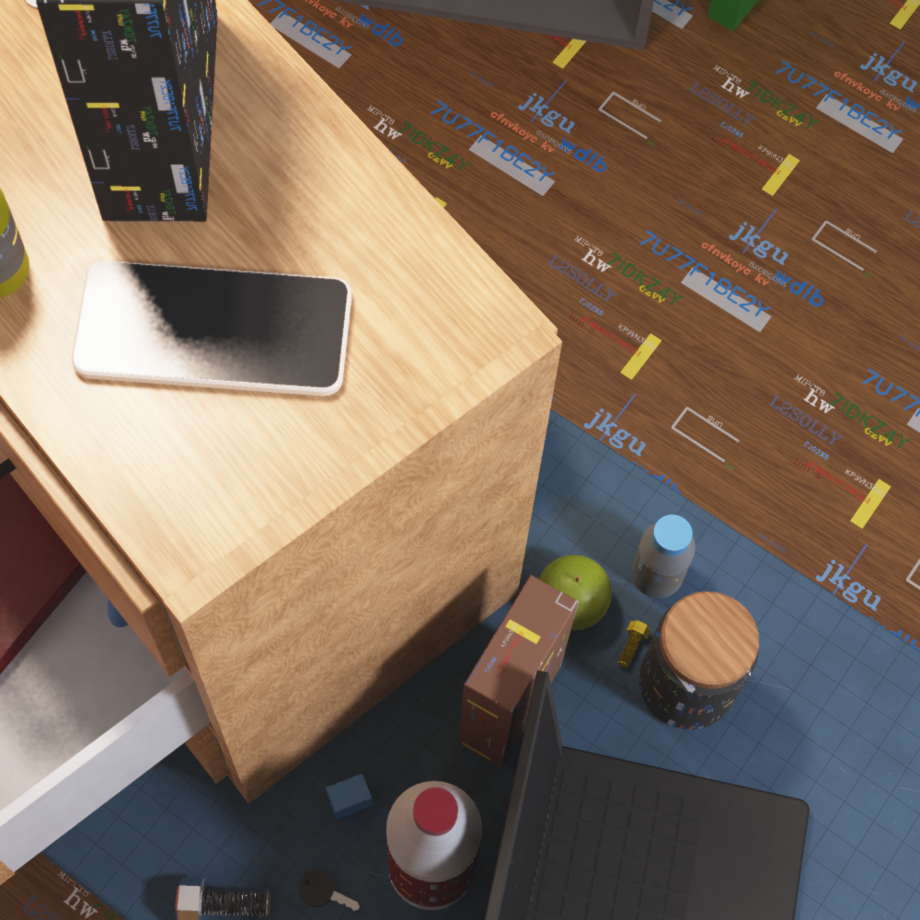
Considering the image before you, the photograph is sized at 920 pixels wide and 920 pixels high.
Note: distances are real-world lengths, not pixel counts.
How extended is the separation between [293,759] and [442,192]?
1.374m

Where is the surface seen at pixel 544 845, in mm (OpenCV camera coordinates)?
(65, 296, 1343)

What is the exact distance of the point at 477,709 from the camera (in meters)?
1.272

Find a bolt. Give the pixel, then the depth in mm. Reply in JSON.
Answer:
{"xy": [633, 641], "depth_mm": 1411}

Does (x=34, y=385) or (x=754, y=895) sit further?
(x=754, y=895)

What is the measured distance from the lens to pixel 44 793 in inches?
43.18

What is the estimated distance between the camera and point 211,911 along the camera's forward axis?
130.9 cm

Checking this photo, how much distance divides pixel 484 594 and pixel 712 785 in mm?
233

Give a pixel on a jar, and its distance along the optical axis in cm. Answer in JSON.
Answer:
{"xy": [698, 660], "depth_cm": 128.9}

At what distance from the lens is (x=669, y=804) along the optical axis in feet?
4.452

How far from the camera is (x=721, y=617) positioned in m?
1.302

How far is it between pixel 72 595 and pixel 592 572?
1.335 feet

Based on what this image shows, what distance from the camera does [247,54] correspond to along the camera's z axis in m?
1.100

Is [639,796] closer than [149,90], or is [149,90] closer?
[149,90]

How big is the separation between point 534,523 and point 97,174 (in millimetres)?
576

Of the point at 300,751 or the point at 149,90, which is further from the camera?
the point at 300,751

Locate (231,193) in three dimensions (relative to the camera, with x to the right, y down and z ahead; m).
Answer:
(-0.139, -0.162, 1.059)

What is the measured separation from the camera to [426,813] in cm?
116.0

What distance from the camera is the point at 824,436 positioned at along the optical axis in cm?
242.7
